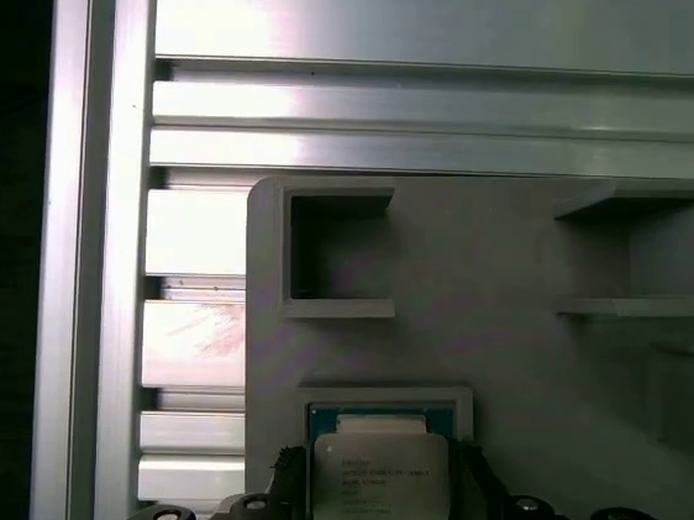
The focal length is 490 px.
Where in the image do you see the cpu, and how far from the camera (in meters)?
(378, 497), 0.149 meters

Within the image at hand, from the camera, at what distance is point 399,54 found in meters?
0.182

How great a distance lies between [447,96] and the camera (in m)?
0.182

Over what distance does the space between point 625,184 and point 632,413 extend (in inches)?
3.35

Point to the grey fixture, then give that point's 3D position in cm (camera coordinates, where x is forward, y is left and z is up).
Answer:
(514, 341), at (17.0, -5.9, -2.9)

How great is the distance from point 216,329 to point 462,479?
3.79 inches

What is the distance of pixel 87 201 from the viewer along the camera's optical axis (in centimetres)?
17.8

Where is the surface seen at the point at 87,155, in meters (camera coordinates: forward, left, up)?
(0.179, 0.095, 0.038)

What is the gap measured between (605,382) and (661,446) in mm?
30

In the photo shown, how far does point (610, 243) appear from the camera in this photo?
171mm

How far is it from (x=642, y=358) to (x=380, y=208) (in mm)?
108

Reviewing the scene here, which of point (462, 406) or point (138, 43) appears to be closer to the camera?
point (462, 406)

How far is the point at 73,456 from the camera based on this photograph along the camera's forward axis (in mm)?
172

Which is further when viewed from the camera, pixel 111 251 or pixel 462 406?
pixel 111 251

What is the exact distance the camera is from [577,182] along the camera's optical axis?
0.174m

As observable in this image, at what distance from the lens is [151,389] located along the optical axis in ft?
0.578

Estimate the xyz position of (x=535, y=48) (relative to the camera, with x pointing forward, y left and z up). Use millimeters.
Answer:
(182, -70, 79)

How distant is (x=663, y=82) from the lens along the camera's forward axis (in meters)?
0.183
